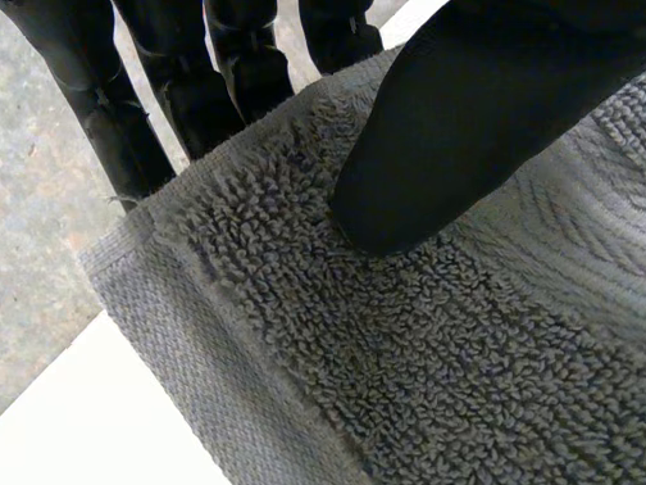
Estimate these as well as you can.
What's the distance between the spot at pixel (x=145, y=447) and the spot at pixel (x=90, y=359)? (Unit: cm) No need to be exact. Reply in plain English.
=> From the spot at pixel (x=145, y=447) to the spot at pixel (x=90, y=359) it is 19 centimetres.
What's the distance between the spot at pixel (x=55, y=136) and the spot at pixel (x=85, y=193)? (Unit: cm) No need to be exact. Reply in plain English.
=> From the spot at pixel (x=55, y=136) to the spot at pixel (x=85, y=193) it is 6 centimetres.
What's the distance between the spot at pixel (x=28, y=444) and the spot at pixel (x=382, y=27)? (Unit: cm) No need to be exact. Reply in plain English.
=> From the spot at pixel (x=28, y=444) to the spot at pixel (x=382, y=27) it is 55 centimetres.
Quick one: the spot at pixel (x=55, y=136) nearer the lens than the spot at pixel (x=145, y=447)? Reply YES or NO.
=> NO.
Please report the distance between the lens and the spot at pixel (x=28, y=444). (Unit: cm) No need to be exact. Reply in plain English.
=> The camera is separated from the spot at pixel (x=28, y=444) by 38 centimetres.
Judging by depth only, is the spot at pixel (x=124, y=388) nearer to the viewer than the spot at pixel (x=382, y=27)? Reply YES or NO.
=> YES.
